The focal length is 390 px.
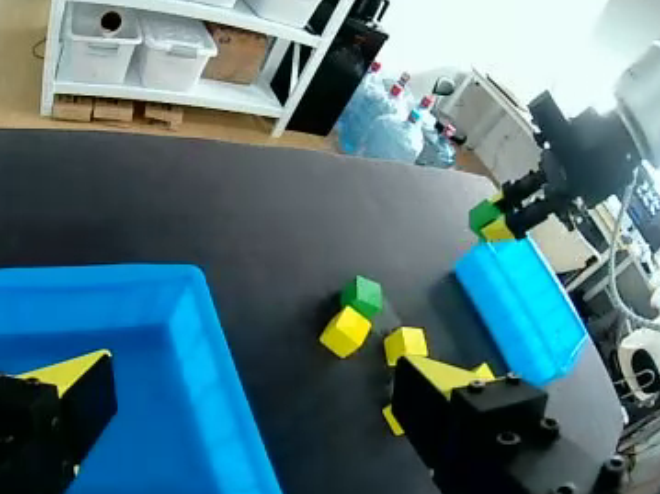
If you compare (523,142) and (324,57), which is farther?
(523,142)

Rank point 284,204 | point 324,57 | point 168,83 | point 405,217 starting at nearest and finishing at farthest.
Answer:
point 284,204 < point 405,217 < point 168,83 < point 324,57

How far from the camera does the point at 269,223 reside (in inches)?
16.06

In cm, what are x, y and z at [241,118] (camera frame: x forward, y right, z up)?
(178.5, -42.0, 63.0)

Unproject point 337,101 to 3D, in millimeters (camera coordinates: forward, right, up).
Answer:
(1907, 56, 744)

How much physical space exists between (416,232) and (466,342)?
17.7cm

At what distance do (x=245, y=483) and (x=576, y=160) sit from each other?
36.3 cm

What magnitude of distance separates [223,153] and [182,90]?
3.982 ft

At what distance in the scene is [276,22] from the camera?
1.354m

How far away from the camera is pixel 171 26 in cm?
129.3

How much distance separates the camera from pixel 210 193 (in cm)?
38.8

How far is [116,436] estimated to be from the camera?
0.207 meters

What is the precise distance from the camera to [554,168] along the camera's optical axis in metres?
0.321

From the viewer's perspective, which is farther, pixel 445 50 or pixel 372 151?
pixel 445 50

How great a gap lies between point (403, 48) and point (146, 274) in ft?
9.171

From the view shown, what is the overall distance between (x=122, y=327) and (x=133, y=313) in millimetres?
20

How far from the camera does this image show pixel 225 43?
145.7cm

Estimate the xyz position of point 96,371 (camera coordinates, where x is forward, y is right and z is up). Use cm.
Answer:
(8.9, -6.2, -3.6)

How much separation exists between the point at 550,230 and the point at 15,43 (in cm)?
295.3

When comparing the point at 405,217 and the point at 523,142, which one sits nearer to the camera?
the point at 405,217

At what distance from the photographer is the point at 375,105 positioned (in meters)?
1.872

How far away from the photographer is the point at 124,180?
33.4 centimetres

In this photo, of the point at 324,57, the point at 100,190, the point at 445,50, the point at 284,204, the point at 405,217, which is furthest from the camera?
the point at 445,50
